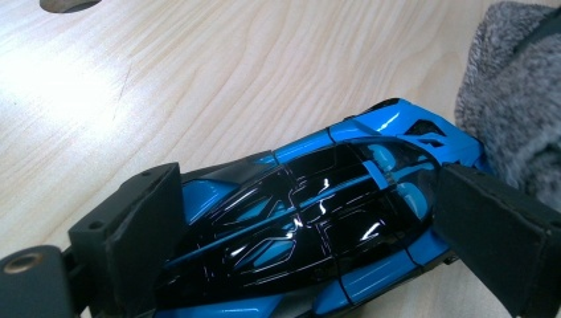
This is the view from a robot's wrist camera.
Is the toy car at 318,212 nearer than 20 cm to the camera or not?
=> yes
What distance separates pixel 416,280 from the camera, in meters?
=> Somewhere near 0.112 m.
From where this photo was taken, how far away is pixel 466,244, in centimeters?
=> It's about 7.7 cm away.
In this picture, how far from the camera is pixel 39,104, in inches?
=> 6.4 in or so.
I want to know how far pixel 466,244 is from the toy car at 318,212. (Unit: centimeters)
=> It comes to 4.2 cm.
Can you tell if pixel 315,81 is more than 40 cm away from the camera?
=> no
